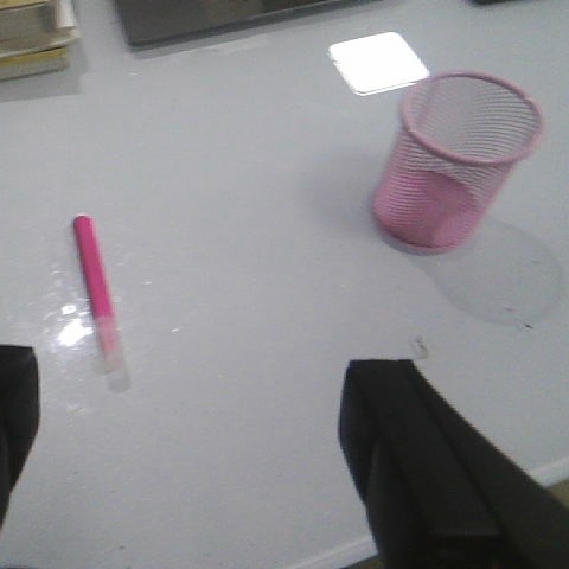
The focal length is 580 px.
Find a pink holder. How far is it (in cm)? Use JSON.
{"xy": [468, 123], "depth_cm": 42.1}
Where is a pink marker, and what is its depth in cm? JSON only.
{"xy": [102, 313], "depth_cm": 40.3}
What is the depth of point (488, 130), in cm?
41.4
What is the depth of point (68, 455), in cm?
35.7
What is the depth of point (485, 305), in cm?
40.8
